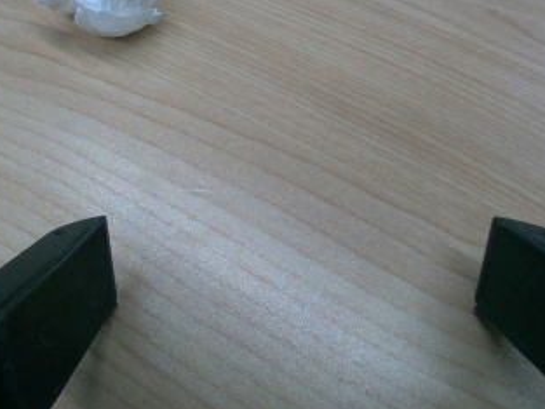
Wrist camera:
Estimate how far from the lens the spot at (228, 216) is.
The spot at (228, 216) sits 4.3 inches from the camera.

What's the depth of the spot at (410, 176) in this frame?
From the look of it, the spot at (410, 176) is 4.6 inches from the camera.

what depth is the spot at (284, 265) at
The spot at (284, 265) sits 4.1 inches from the camera.

How far does the spot at (35, 206) lie from the point of view of this shot?
The camera sees the spot at (35, 206) at a depth of 4.3 inches.

what depth is the spot at (366, 261) at
From the viewpoint of this photo, the spot at (366, 261) is 4.2 inches away.

How far away from the viewer does the spot at (253, 150) sit?
The spot at (253, 150) is at a depth of 4.7 inches.

